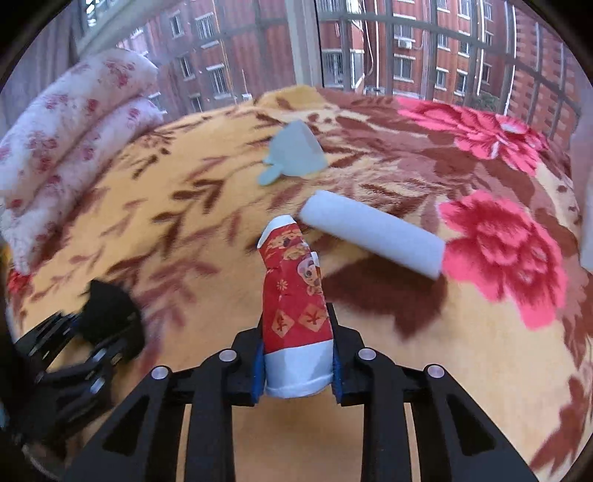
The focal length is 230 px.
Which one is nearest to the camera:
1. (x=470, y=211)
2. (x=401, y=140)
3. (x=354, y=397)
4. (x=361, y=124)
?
(x=354, y=397)

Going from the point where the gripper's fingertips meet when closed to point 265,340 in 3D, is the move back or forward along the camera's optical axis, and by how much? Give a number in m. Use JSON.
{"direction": "back", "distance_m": 0.039}

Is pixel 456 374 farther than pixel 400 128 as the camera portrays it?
No

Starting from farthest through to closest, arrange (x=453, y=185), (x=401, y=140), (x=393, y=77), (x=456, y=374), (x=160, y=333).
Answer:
(x=393, y=77) → (x=401, y=140) → (x=453, y=185) → (x=160, y=333) → (x=456, y=374)

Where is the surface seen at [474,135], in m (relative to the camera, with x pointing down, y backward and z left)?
(-0.223, -0.277, -0.321)

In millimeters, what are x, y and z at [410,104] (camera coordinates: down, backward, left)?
(-313, -346, -229)

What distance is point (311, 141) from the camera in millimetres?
213

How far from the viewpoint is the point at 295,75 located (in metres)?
0.38

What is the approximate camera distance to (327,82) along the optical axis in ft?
1.30

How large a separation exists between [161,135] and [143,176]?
19.6 centimetres

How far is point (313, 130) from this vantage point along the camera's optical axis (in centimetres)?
30.4

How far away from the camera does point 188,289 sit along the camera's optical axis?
0.574ft

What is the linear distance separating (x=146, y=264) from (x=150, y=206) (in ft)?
0.31

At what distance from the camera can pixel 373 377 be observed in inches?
2.57

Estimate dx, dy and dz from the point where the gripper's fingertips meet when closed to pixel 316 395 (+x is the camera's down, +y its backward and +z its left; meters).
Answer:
(0.045, 0.012, -0.009)

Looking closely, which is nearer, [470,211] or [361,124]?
[470,211]

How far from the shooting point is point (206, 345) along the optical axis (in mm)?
142

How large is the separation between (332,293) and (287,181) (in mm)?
134

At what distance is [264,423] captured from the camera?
106mm

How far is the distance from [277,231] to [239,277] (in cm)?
7.7

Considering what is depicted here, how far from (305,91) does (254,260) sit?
0.38 m

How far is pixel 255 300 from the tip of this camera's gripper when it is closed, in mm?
49

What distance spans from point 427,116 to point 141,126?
67.9cm

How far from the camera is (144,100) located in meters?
0.42

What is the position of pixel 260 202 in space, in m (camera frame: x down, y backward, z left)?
(-0.054, -0.220, 0.038)

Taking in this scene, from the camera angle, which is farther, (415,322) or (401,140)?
(401,140)

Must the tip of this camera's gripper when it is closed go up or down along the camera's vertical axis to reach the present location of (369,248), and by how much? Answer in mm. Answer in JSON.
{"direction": "up", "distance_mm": 43}
